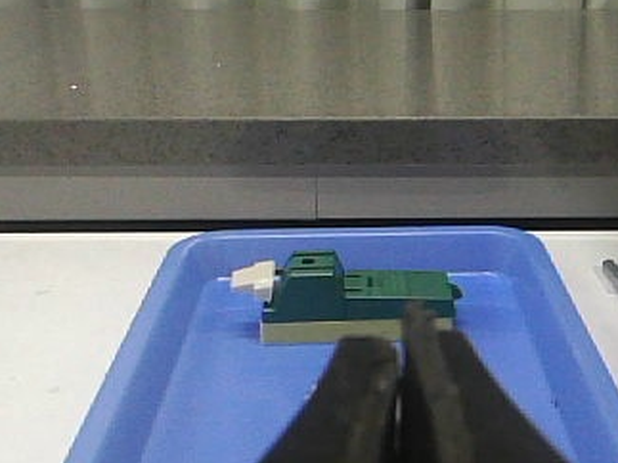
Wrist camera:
Query: The point at <0, 326> is how far from the camera?
Result: roughly 0.639 metres
Query: Estimate how far from the lens the point at <601, 144> is.
Result: roughly 0.731 metres
Query: Could you work out the distance between the point at <613, 429> and the point at <110, 2>?
Result: roughly 1.102 metres
Query: Say the depth of the point at <613, 429>.
Result: roughly 0.440 metres
Query: Not the pixel distance, the real one: how far is the point at <0, 326> from the point at <155, 312>?
Result: roughly 0.123 metres
